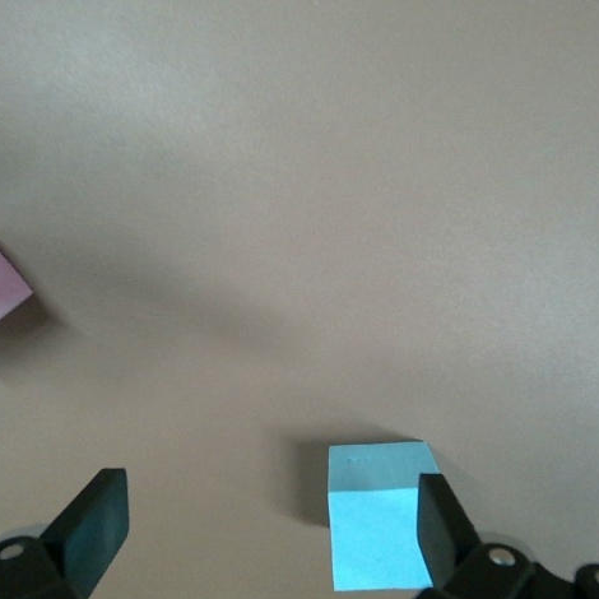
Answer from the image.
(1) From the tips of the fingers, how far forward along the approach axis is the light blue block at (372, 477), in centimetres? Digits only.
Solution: 10.1
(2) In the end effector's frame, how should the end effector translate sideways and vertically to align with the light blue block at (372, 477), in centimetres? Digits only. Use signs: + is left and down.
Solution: (-4.7, 3.7)
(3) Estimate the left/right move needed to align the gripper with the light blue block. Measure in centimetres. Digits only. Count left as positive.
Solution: -4.7
